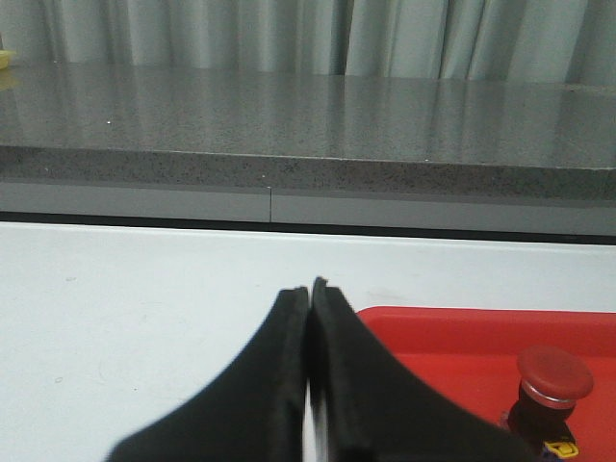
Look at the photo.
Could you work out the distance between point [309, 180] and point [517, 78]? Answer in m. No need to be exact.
around 0.78 m
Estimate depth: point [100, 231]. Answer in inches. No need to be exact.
around 22 in
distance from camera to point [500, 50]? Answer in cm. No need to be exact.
around 106 cm
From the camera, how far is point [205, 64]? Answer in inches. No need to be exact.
around 42 in
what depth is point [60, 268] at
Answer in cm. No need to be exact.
around 48 cm
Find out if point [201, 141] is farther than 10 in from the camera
yes
